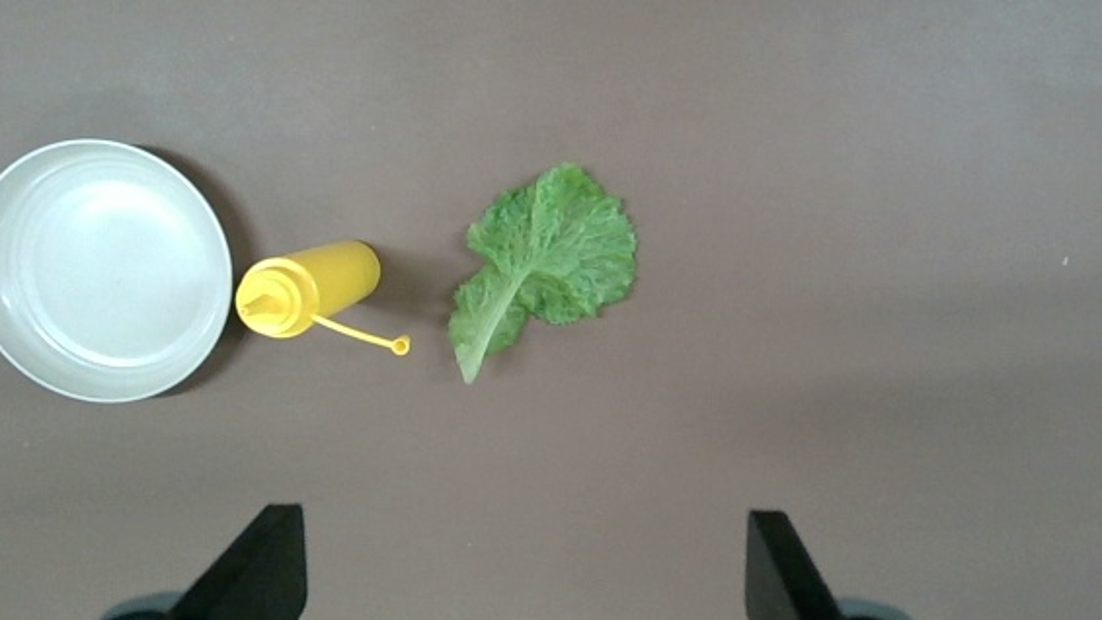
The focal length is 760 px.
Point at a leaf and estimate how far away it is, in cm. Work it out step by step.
Location: (558, 240)
Opposite edges: (455, 304), (622, 214)
Apparent span = sqrt((622 - 455)^2 + (304 - 214)^2) = 190 px
Physical span ≈ 14.1 cm
Depth = focal length * physical span / apparent span = 760 * 14.1 / 190 = 56.4 cm
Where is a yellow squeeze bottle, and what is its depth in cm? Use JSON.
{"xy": [289, 293], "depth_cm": 43.2}
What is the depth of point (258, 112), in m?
0.566
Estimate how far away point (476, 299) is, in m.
0.563
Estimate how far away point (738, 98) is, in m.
0.561
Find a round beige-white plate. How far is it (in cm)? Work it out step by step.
Location: (98, 258)
Opposite edges: (98, 141), (98, 400)
Apparent span = 400 - 141 = 259 px
Physical span ≈ 19.7 cm
Depth = focal length * physical span / apparent span = 760 * 19.7 / 259 = 57.8 cm
